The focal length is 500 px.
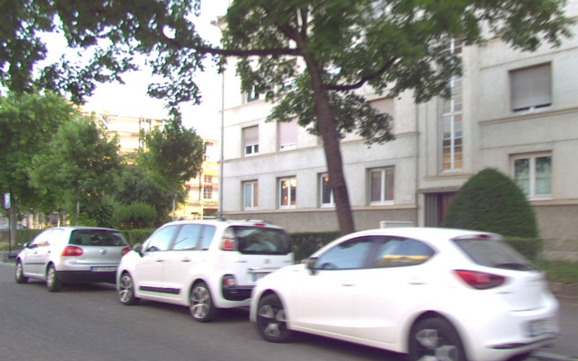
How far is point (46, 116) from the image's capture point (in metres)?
33.2

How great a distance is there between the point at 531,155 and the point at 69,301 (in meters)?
14.7

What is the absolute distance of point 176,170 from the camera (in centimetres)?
1936

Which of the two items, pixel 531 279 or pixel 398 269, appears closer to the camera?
pixel 531 279

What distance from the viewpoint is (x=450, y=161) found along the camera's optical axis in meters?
21.9

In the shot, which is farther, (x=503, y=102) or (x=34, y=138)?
(x=34, y=138)

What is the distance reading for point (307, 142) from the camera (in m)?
25.5

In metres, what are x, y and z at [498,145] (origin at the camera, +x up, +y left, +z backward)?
(1.25, -7.68, -17.62)

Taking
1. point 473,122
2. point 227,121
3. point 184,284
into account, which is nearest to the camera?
point 184,284

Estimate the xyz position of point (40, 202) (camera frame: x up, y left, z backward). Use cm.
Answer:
(-140, 1538, -3393)

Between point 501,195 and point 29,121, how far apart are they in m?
29.3

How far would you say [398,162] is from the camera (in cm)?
2100

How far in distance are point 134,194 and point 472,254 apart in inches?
1942

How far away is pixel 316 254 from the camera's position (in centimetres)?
601

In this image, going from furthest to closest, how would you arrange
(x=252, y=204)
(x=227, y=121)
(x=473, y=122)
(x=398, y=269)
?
(x=227, y=121) > (x=252, y=204) > (x=473, y=122) > (x=398, y=269)

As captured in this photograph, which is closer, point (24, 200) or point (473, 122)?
point (473, 122)

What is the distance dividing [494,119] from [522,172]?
2184mm

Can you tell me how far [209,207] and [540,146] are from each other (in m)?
56.9

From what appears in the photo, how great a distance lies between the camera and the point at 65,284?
11582 mm

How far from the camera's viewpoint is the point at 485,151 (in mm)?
18011

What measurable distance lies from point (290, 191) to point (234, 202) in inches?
185

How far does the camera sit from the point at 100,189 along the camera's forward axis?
2511cm

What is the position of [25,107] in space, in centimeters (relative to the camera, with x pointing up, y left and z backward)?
(413, 1537, -3241)
